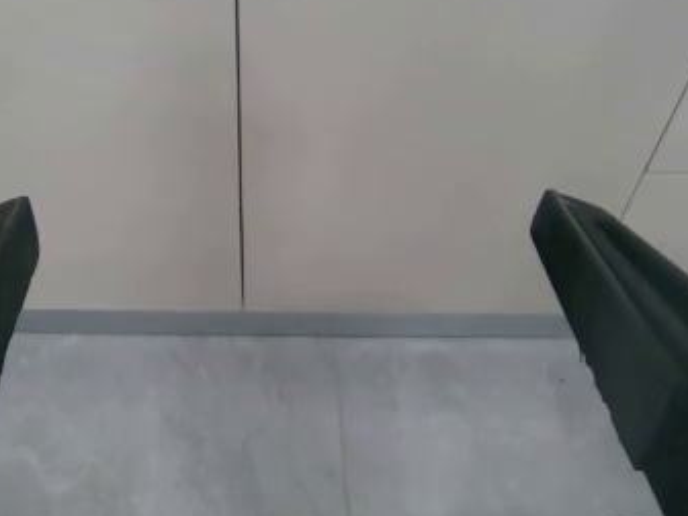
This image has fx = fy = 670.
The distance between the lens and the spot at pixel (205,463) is 82.6 cm.
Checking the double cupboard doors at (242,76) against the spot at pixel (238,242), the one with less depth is the double cupboard doors at (242,76).
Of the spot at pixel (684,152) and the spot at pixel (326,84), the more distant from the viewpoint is the spot at pixel (684,152).
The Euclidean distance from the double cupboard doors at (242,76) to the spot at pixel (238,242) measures 21.5 cm.
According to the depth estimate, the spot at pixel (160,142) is 65.6 cm from the camera.
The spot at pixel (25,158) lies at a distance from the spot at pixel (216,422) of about 42.0 cm.
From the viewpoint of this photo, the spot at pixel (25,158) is 65.0 cm away.
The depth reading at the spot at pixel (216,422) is 86.9 cm.
